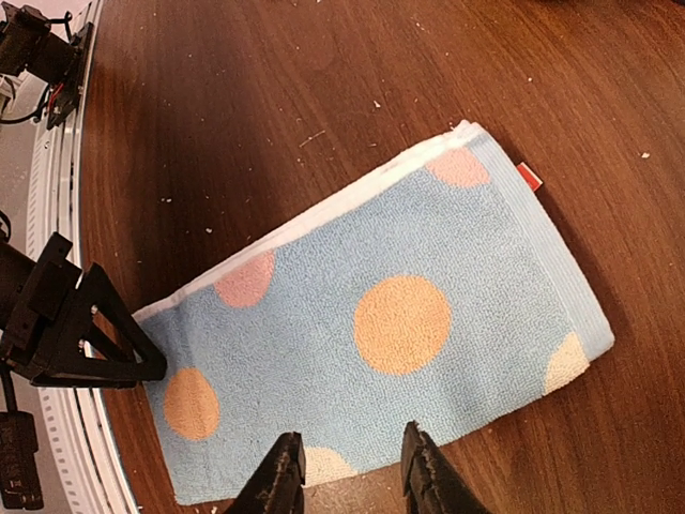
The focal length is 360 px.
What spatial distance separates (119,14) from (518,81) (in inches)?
20.56

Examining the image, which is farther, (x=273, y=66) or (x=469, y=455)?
(x=273, y=66)

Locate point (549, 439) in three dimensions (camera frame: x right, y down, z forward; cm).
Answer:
(9.8, 8.9, 14.1)

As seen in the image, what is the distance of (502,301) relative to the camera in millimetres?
145

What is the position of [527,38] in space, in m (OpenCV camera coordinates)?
(0.112, -0.136, 0.180)

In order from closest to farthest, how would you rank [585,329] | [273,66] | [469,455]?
1. [585,329]
2. [469,455]
3. [273,66]

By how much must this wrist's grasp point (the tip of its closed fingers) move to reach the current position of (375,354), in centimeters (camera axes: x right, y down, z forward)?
(1.1, -0.9, 7.0)

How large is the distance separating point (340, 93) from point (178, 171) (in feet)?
0.43

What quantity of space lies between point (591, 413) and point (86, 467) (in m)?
0.39

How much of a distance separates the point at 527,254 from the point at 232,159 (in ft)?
0.61

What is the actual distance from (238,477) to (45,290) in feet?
0.47

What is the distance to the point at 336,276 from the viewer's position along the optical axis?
17.5cm

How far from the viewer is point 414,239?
0.545 feet

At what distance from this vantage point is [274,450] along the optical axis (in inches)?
3.14

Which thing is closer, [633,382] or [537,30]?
[633,382]

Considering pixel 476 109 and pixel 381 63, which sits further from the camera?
pixel 381 63

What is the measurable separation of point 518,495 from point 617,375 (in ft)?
0.25

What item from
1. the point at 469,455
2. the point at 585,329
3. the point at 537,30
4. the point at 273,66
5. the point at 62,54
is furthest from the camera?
the point at 62,54

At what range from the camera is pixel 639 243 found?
14.3 centimetres

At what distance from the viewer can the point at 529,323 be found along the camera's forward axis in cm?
13.7

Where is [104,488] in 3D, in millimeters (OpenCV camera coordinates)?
(-216, 207, 224)

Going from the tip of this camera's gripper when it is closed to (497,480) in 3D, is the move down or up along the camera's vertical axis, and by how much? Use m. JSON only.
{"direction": "down", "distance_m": 0.057}

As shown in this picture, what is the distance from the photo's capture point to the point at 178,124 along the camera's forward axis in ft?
0.84

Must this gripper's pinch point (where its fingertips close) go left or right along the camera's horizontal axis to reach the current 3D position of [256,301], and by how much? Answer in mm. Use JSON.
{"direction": "left", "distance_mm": 51}

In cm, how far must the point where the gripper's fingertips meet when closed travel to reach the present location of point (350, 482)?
10.0

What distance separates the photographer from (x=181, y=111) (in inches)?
10.17

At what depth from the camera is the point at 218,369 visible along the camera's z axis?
0.621ft
